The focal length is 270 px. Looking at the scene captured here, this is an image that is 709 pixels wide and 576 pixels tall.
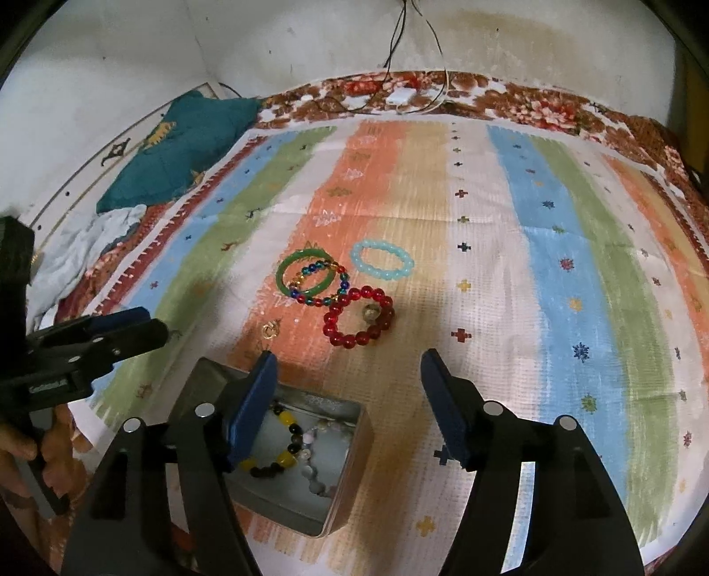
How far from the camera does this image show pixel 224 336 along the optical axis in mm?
281

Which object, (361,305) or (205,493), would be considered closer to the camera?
(205,493)

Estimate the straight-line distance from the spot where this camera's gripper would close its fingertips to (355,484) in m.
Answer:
0.096

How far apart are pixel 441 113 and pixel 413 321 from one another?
625mm

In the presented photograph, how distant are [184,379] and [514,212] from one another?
0.469m

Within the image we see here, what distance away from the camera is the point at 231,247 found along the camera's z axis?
15.00 inches

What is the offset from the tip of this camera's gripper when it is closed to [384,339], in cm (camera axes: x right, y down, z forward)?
(2.8, 0.9, 12.2)

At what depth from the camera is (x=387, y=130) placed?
0.551m

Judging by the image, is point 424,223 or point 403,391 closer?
point 403,391

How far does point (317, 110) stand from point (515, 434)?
36.86 inches

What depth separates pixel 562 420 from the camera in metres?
0.061

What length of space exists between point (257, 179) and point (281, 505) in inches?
21.88

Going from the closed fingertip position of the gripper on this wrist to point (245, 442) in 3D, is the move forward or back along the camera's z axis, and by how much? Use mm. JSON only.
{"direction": "back", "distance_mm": 57}

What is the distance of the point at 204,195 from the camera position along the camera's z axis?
1.757 feet

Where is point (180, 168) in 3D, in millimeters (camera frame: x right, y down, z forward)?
(-455, -321, 559)

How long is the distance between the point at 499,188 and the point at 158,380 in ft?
1.783

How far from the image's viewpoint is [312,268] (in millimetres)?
325

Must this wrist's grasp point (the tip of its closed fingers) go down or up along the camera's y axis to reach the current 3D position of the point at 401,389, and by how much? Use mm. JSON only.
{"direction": "down", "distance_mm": 47}

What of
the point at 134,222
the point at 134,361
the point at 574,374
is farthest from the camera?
the point at 134,222

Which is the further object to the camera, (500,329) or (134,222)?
(134,222)

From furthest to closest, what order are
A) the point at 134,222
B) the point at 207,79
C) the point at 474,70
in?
the point at 207,79, the point at 474,70, the point at 134,222

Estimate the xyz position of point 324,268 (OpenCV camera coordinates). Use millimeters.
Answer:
(-35, -26, 321)

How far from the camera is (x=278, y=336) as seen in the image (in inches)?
10.75

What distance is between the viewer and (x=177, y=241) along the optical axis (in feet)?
1.428

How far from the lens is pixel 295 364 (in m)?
0.250

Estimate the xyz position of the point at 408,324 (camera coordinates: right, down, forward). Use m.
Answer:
(0.053, 0.032, 0.257)

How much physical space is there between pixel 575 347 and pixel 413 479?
0.654 ft
